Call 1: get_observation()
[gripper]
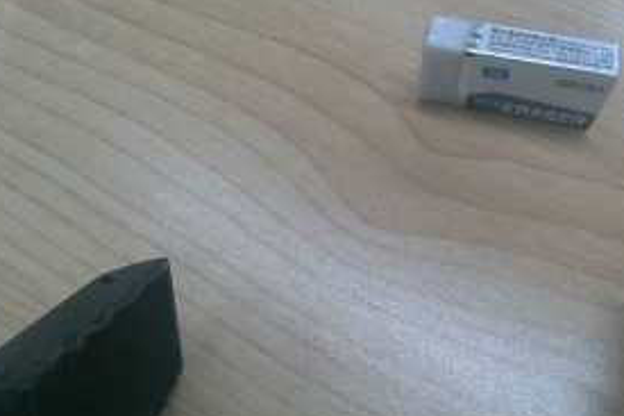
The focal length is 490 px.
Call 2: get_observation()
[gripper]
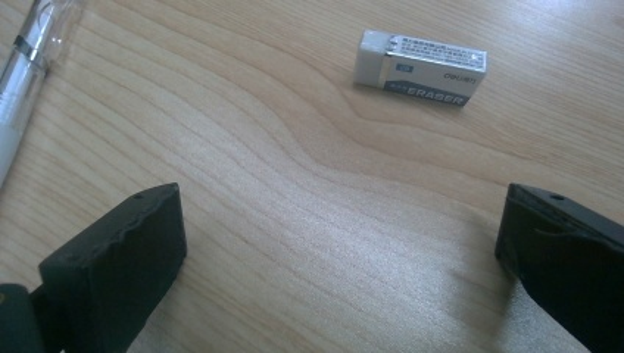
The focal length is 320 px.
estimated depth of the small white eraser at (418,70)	0.11m
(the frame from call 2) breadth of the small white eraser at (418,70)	0.02m
